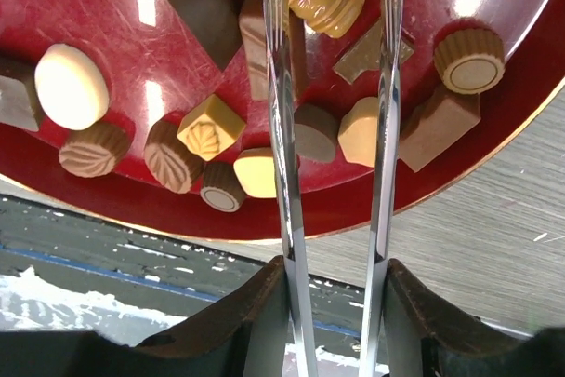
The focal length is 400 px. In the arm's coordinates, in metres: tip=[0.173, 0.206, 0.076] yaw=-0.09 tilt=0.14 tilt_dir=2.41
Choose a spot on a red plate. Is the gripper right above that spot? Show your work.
Red plate: pixel (163, 74)
Where the gripper would land: (350, 157)
Error right in the image ≈ -0.081 m
Error up in the image ≈ 0.039 m
Image right, in the arm's axes = (cos(yaw), sin(yaw)) = (cos(-0.09), sin(-0.09)) = (0.996, -0.090)
Image up, in the arm's axes = (-sin(yaw), cos(yaw)) = (0.090, 0.996)
Move = error right × image right + error up × image up = -0.081 × (0.996, -0.090) + 0.039 × (0.090, 0.996) = (-0.077, 0.046) m
New position = tip + move = (0.173, 0.206) + (-0.077, 0.046) = (0.096, 0.252) m
Length of the move = √((-0.077)² + 0.046²) = 0.090 m
Lined up (within 0.02 m)? 0.090 ≥ 0.02, so no
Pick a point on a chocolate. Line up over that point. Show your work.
Chocolate: pixel (174, 164)
Where the gripper would land: (350, 157)
Error right in the image ≈ -0.082 m
Error up in the image ≈ 0.001 m
Image right, in the arm's axes = (cos(yaw), sin(yaw)) = (cos(-0.09), sin(-0.09)) = (0.996, -0.090)
Image up, in the arm's axes = (-sin(yaw), cos(yaw)) = (0.090, 0.996)
Move = error right × image right + error up × image up = -0.082 × (0.996, -0.090) + 0.001 × (0.090, 0.996) = (-0.082, 0.008) m
New position = tip + move = (0.173, 0.206) + (-0.082, 0.008) = (0.091, 0.214) m
Length of the move = √((-0.082)² + 0.008²) = 0.082 m
Lined up to begin with (within 0.02 m)? 0.082 ≥ 0.02, so no
